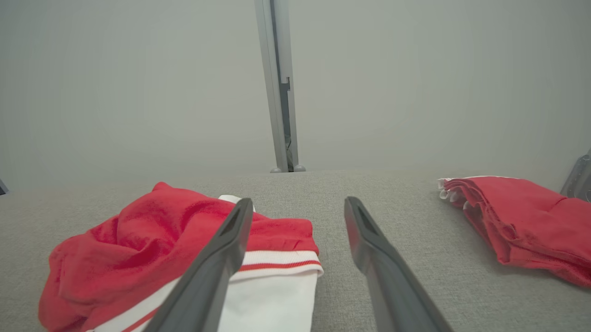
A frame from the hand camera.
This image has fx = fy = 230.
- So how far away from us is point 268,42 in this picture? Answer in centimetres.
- Somewhere near 55.0cm.
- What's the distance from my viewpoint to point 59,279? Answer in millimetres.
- Maybe 164mm.
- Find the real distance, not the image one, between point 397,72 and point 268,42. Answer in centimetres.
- roughly 33.3cm
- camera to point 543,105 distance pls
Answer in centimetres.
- About 58.4cm from the camera.
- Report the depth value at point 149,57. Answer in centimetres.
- 55.7cm, roughly.
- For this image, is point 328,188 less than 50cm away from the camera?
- yep
